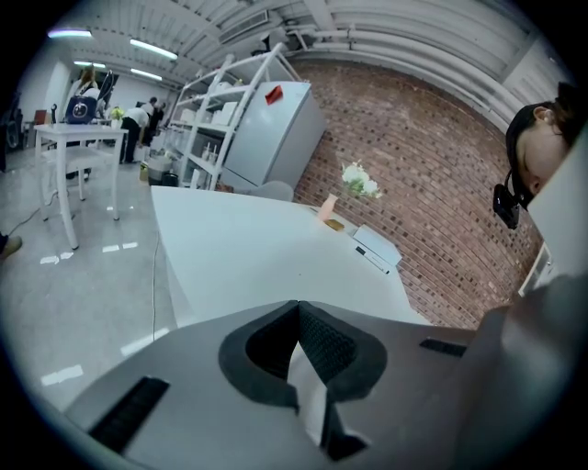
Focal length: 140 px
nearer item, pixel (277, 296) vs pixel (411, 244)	Pixel (277, 296)
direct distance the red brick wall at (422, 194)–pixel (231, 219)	149.3 cm
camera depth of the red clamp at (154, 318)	Not in view
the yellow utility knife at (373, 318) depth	Not in frame
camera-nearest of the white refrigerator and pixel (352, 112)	The white refrigerator
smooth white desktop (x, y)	(247, 258)
